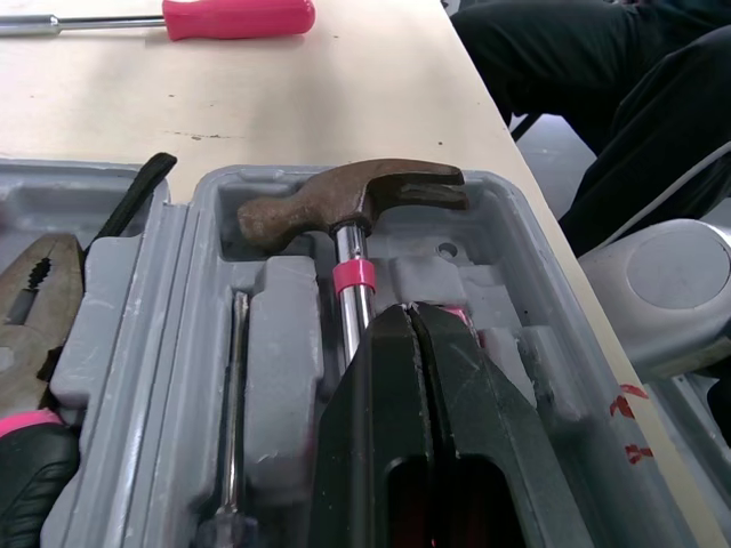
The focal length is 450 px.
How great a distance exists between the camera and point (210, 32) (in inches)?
9.88

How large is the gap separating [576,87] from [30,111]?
2.802 ft

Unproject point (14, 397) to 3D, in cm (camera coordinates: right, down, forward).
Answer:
(-8.1, 2.8, 10.1)

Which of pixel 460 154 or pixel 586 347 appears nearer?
pixel 586 347

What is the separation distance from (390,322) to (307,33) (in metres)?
0.25

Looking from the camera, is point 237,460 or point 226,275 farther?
point 226,275

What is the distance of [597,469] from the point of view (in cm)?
11.0

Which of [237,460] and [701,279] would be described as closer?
[237,460]

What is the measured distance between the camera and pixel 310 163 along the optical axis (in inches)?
7.57

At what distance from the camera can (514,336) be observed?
0.13 m

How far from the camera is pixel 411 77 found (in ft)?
0.83

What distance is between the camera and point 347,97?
0.23m

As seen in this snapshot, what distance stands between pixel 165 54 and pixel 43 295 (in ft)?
0.56

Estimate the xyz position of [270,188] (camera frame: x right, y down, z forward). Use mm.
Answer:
(-34, -30, 156)

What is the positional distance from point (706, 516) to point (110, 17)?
0.33 metres

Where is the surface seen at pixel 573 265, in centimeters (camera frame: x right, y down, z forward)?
(7.9, -0.4, 17.1)

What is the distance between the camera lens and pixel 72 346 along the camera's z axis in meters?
0.11

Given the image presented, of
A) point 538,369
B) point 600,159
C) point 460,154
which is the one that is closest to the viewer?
point 538,369

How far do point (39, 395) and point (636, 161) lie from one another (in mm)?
699

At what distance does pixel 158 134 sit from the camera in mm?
192

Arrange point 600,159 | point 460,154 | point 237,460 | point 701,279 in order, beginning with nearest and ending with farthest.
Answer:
point 237,460 → point 460,154 → point 701,279 → point 600,159

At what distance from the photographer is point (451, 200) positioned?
0.15 metres

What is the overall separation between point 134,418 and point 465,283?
0.338 feet
